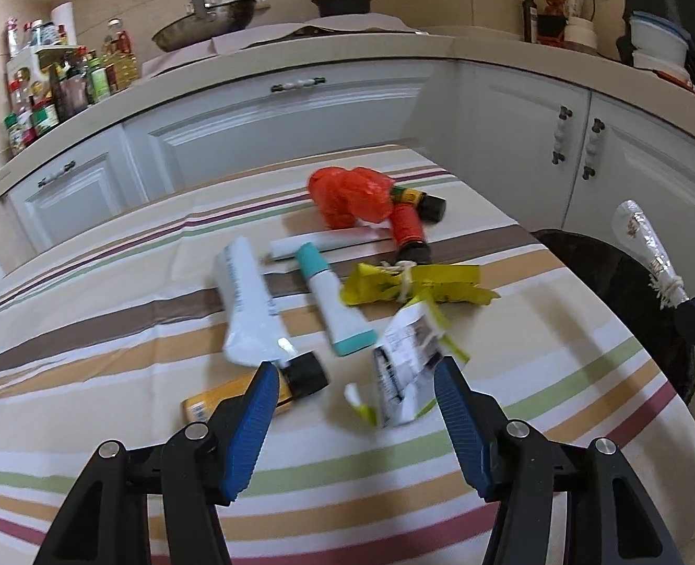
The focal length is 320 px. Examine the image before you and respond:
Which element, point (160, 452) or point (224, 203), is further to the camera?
point (224, 203)

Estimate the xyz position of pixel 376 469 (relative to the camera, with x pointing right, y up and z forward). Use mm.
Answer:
(12, -80, 121)

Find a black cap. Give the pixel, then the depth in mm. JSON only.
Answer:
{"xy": [307, 375], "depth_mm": 142}

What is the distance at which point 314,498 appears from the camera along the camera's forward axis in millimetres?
112

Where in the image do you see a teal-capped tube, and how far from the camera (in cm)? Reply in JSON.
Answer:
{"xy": [333, 303], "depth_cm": 18.9}

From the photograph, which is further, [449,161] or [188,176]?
[449,161]

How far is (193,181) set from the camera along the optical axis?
652 mm

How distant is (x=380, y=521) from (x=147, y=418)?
0.13 metres

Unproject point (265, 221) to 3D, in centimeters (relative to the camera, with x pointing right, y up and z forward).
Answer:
(-7.7, 5.7, 28.9)

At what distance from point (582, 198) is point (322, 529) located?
0.65m

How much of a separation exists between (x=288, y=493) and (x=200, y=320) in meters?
0.13

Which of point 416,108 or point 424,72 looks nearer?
point 424,72

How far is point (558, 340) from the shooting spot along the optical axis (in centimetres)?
15.6

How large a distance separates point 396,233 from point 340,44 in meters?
0.58

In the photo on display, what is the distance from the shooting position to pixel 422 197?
253 mm

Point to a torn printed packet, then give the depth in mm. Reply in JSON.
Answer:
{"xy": [405, 355], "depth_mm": 133}

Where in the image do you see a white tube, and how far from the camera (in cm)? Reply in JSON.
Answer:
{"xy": [247, 303], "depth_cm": 16.8}

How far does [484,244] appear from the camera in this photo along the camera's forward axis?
23.0 cm

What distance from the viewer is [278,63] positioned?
1.762 ft

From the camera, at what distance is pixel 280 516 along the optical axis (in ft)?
0.35

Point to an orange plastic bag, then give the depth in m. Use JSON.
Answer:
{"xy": [352, 196], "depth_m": 0.221}

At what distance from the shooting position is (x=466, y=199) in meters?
0.29

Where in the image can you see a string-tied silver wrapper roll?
(646, 250)
